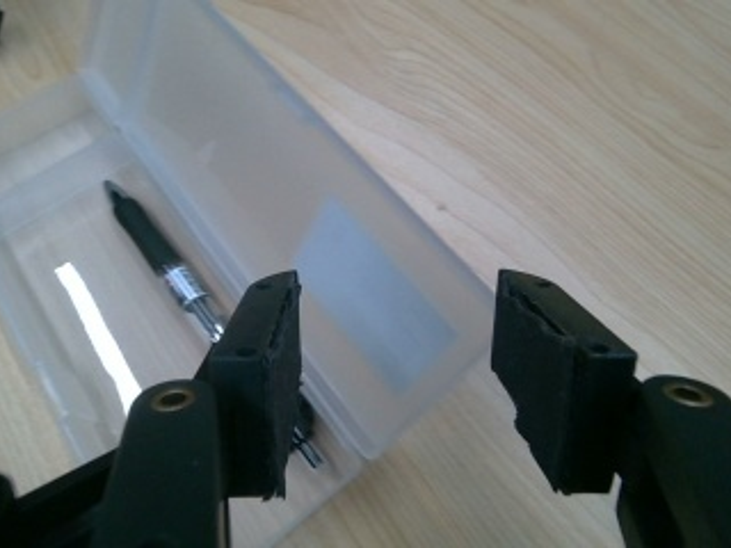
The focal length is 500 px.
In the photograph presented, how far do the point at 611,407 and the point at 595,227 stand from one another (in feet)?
0.508

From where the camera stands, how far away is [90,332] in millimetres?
190

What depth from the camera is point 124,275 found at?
0.199m

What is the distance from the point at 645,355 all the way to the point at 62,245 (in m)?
0.236

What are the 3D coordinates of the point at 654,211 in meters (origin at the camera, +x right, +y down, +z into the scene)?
(0.123, -0.027, 0.213)

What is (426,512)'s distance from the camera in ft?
0.540

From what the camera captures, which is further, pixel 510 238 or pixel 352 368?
pixel 510 238

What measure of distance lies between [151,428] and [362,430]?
122 mm

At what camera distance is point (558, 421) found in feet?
0.247

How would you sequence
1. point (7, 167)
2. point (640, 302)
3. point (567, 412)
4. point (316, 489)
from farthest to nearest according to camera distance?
point (7, 167) → point (640, 302) → point (316, 489) → point (567, 412)

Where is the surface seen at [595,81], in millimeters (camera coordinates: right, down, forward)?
(112, -94, 243)

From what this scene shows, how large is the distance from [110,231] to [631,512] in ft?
0.680

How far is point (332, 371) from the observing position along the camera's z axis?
183 millimetres

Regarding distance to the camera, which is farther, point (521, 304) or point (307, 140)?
point (307, 140)

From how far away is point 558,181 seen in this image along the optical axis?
0.717ft

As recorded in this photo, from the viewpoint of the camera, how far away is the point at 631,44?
25.3 centimetres

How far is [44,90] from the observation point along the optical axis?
8.81 inches
